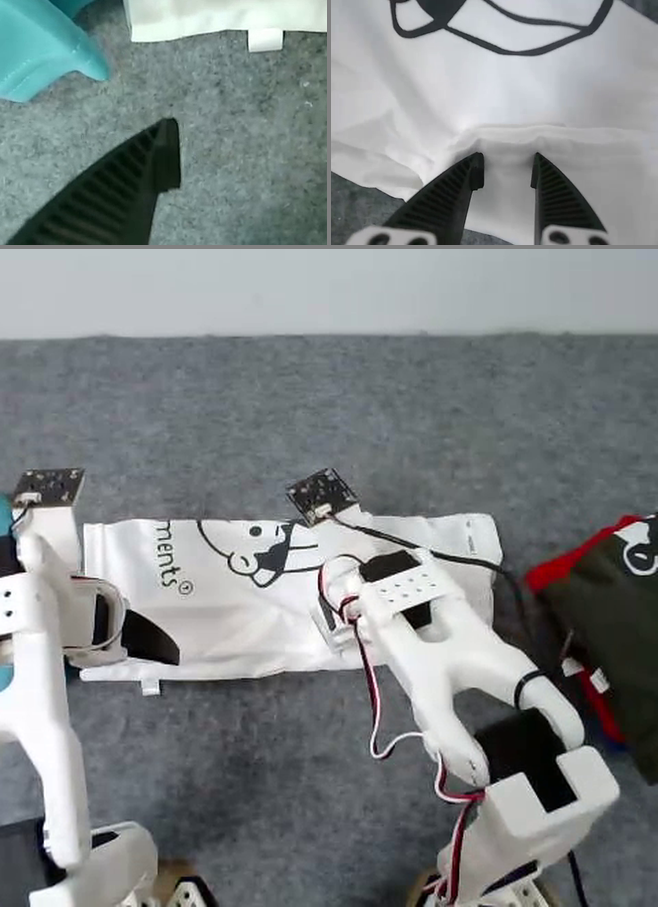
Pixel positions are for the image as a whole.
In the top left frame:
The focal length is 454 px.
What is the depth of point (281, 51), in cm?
19.0
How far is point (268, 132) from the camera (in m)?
0.204
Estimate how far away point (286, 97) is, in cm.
19.8
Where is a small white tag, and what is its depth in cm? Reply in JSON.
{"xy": [265, 41], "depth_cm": 18.3}
